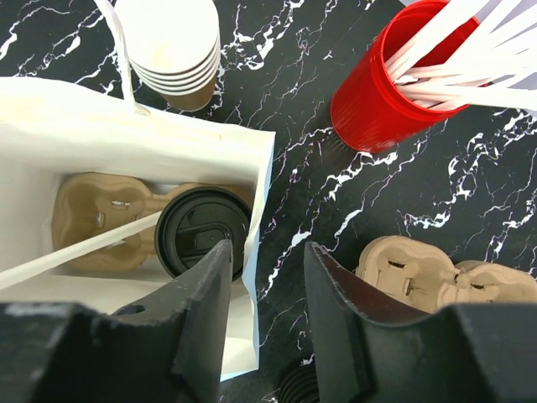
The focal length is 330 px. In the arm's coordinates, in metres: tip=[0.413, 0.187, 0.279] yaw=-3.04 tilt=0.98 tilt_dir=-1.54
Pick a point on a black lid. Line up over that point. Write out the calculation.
Black lid: at (204, 216)
Going straight down, the gripper lands at: (247, 243)
Offset right in the picture ≈ -0.041 m
Offset up in the picture ≈ 0.023 m
Picture right, in the arm's axes = (cos(yaw), sin(yaw)) = (cos(-3.04), sin(-3.04)) = (-0.995, -0.101)
Picture up, in the arm's axes = (-sin(yaw), cos(yaw)) = (0.101, -0.995)
Move = offset right * picture right + offset up * picture up = -0.041 * (-0.995, -0.101) + 0.023 * (0.101, -0.995) = (0.043, -0.019) m
New position = tip + move = (0.413, 0.187) + (0.043, -0.019) = (0.456, 0.168) m
Length of the move = sqrt(0.043^2 + (-0.019)^2) = 0.047 m
Lined up already (within 0.02 m)? 0.047 >= 0.02, so no
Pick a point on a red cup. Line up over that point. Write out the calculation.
Red cup: at (373, 117)
Going straight down, the gripper lands at: (247, 243)
Offset right in the picture ≈ 0.126 m
Offset up in the picture ≈ 0.129 m
Picture right, in the arm's axes = (cos(yaw), sin(yaw)) = (cos(-3.04), sin(-3.04)) = (-0.995, -0.101)
Picture up, in the arm's axes = (-sin(yaw), cos(yaw)) = (0.101, -0.995)
Move = offset right * picture right + offset up * picture up = 0.126 * (-0.995, -0.101) + 0.129 * (0.101, -0.995) = (-0.112, -0.141) m
New position = tip + move = (0.413, 0.187) + (-0.112, -0.141) = (0.301, 0.046) m
Length of the move = sqrt((-0.112)^2 + (-0.141)^2) = 0.180 m
Lined up already (within 0.02 m)? 0.180 >= 0.02, so no
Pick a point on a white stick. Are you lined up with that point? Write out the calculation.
White stick: at (12, 276)
Going straight down, the gripper lands at: (247, 243)
Offset right in the picture ≈ -0.179 m
Offset up in the picture ≈ -0.022 m
Picture right, in the arm's axes = (cos(yaw), sin(yaw)) = (cos(-3.04), sin(-3.04)) = (-0.995, -0.101)
Picture up, in the arm's axes = (-sin(yaw), cos(yaw)) = (0.101, -0.995)
Move = offset right * picture right + offset up * picture up = -0.179 * (-0.995, -0.101) + (-0.022) * (0.101, -0.995) = (0.176, 0.040) m
New position = tip + move = (0.413, 0.187) + (0.176, 0.040) = (0.589, 0.227) m
Length of the move = sqrt(0.176^2 + 0.040^2) = 0.180 m
Lined up (within 0.02 m)? 0.180 >= 0.02, so no
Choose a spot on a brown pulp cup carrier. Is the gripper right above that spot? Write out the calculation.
Brown pulp cup carrier: at (96, 203)
Going straight down, the gripper lands at: (247, 243)
Offset right in the picture ≈ -0.180 m
Offset up in the picture ≈ 0.048 m
Picture right, in the arm's axes = (cos(yaw), sin(yaw)) = (cos(-3.04), sin(-3.04)) = (-0.995, -0.101)
Picture up, in the arm's axes = (-sin(yaw), cos(yaw)) = (0.101, -0.995)
Move = offset right * picture right + offset up * picture up = -0.180 * (-0.995, -0.101) + 0.048 * (0.101, -0.995) = (0.184, -0.030) m
New position = tip + move = (0.413, 0.187) + (0.184, -0.030) = (0.597, 0.157) m
Length of the move = sqrt(0.184^2 + (-0.030)^2) = 0.186 m
Lined up (within 0.02 m)? 0.186 >= 0.02, so no
